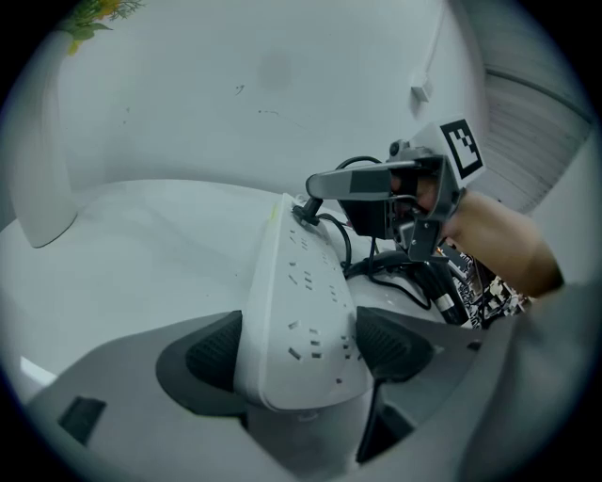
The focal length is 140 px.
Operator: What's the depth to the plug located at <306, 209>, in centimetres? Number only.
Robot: 14.8
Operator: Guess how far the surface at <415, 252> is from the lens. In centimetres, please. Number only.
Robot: 13.2
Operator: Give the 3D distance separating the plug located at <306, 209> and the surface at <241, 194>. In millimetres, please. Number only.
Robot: 198
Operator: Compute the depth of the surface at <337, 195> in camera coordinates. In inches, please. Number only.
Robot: 5.0
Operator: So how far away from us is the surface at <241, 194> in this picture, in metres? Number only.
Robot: 0.280
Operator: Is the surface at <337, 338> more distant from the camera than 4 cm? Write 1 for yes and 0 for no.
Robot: 1
